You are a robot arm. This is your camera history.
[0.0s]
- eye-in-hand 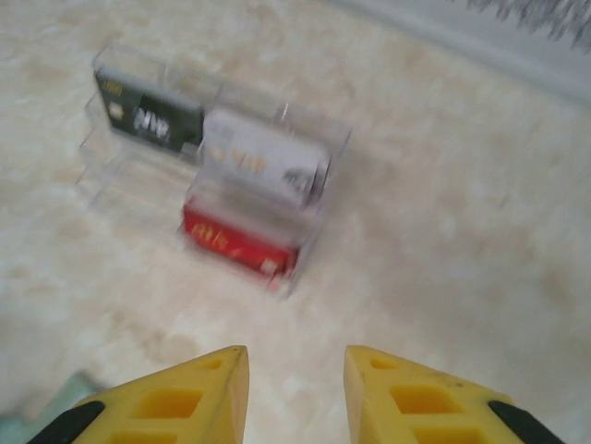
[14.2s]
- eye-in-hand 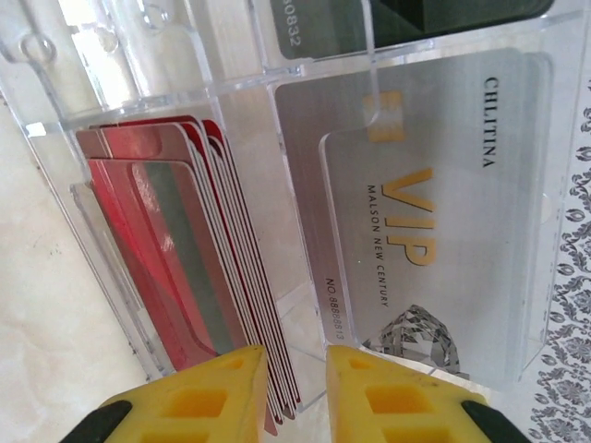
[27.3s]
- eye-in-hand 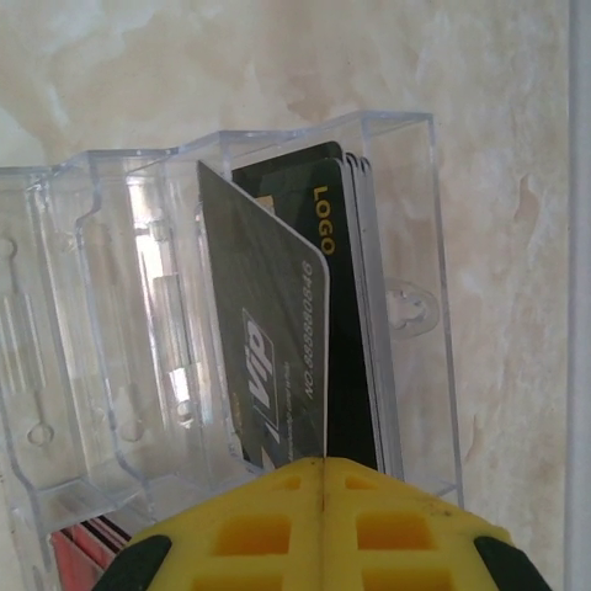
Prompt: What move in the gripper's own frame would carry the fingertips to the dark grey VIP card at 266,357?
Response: 0.01 metres left, 0.01 metres up and 0.03 metres forward in the hand's frame.

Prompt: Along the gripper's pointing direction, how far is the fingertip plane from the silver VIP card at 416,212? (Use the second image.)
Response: That'd be 0.01 metres.

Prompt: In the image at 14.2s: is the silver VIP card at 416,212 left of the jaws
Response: no

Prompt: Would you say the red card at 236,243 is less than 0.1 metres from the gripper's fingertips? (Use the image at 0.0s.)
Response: no

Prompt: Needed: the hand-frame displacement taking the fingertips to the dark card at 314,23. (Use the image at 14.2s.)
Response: 0.00 metres right, 0.08 metres up and 0.02 metres forward to get there.

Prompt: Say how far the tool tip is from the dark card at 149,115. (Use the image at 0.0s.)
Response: I estimate 0.24 metres.

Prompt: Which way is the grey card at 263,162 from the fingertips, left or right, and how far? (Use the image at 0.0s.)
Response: About 0.02 metres left, I think.

